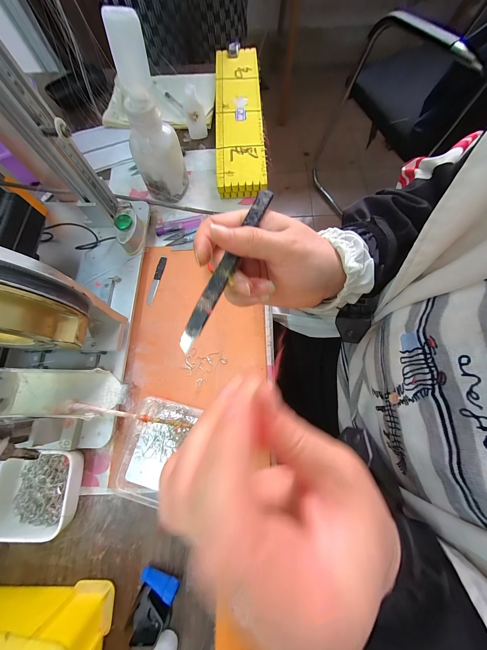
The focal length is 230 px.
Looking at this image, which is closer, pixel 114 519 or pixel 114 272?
pixel 114 519

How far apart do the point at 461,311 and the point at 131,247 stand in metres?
0.37

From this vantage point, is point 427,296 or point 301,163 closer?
point 427,296

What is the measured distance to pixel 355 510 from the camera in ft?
0.30

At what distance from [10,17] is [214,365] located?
100.8 cm

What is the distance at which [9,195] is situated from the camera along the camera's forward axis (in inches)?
9.54

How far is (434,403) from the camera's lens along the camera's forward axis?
0.17m

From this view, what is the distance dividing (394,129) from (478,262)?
960 mm

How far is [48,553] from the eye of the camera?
0.816ft

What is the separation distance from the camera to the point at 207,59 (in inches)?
21.62

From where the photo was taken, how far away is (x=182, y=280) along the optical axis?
333mm

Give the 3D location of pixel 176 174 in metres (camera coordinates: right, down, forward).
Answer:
(-0.102, -0.229, 0.345)

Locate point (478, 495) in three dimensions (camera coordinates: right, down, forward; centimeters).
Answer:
(14.5, 10.5, 14.0)

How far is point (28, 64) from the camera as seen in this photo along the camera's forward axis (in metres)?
0.64

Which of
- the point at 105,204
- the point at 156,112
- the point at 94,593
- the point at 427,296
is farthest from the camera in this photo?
the point at 105,204

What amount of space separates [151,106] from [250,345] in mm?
313

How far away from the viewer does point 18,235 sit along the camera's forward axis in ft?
0.88

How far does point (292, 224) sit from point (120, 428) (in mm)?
298

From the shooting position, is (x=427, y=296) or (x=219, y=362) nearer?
(x=427, y=296)

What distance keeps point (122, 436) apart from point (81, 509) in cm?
8.7

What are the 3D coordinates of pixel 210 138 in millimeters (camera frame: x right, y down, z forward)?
(-62, -345, 417)

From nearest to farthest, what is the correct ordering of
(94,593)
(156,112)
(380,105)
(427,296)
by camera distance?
(427,296) < (94,593) < (156,112) < (380,105)

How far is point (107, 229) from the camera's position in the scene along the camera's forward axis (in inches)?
13.51
